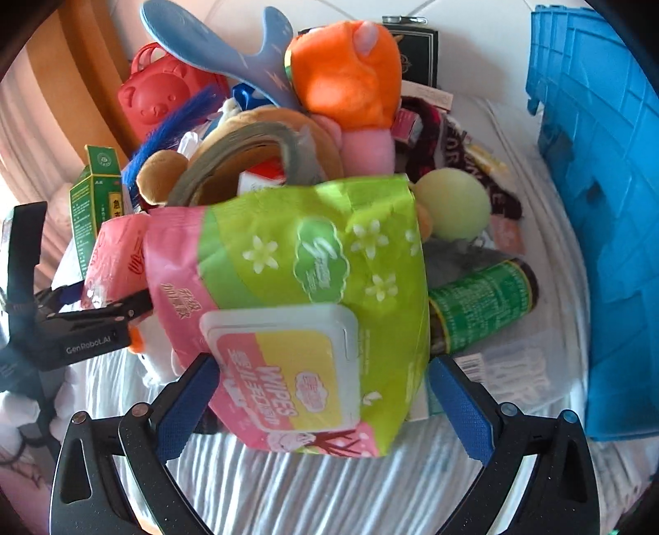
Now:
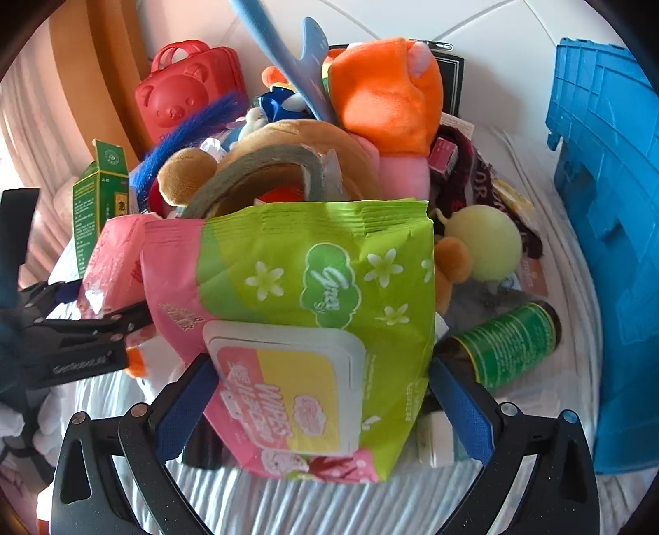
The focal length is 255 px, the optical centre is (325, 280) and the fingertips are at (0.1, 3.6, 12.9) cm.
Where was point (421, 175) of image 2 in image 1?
[384, 146]
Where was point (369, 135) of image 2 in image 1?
[330, 114]
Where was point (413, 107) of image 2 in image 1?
[365, 84]
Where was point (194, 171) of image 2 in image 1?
[167, 172]
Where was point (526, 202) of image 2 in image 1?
[501, 165]
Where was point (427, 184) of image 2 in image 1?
[391, 154]
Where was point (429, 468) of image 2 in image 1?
[415, 426]
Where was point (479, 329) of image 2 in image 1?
[448, 285]
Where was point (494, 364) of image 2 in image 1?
[463, 318]
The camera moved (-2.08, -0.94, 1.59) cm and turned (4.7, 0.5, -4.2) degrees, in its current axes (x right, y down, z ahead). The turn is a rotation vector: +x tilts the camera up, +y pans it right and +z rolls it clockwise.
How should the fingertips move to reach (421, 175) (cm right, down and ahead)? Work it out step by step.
Match in image 1: (384, 146)
Lens distortion: too large to triangulate
Estimated depth: about 17.4 cm
Right of the camera: about 7.4 cm
Down from the camera: about -8.1 cm
From the fingertips = (right, down, depth) - fingertips = (7.4, -8.1, 17.4) - (0.1, 3.6, 12.9) = (7.3, -11.7, 4.5) cm
Would the fingertips close on that exact spot? no
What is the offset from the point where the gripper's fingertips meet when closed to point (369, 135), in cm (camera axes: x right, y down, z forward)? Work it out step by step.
Match in image 1: (330, 114)
Lens distortion: too large to triangulate
Estimated depth: about 15.8 cm
Right of the camera: about 3.1 cm
Down from the camera: about -10.4 cm
From the fingertips = (right, down, depth) - fingertips = (3.1, -10.4, 15.8) - (0.1, 3.6, 12.9) = (3.0, -14.0, 2.9) cm
Would the fingertips close on that exact spot? no
